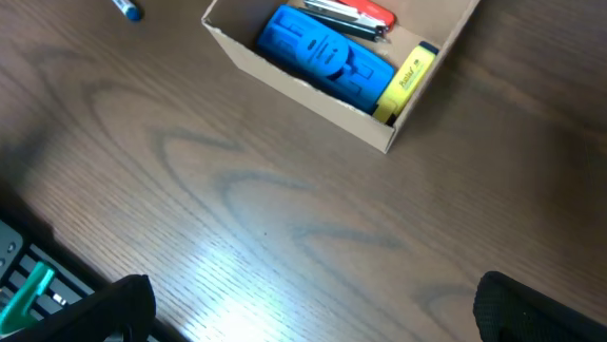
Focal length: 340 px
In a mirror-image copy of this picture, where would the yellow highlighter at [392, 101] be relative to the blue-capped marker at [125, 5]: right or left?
left

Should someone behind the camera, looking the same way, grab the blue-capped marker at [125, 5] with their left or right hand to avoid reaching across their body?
left

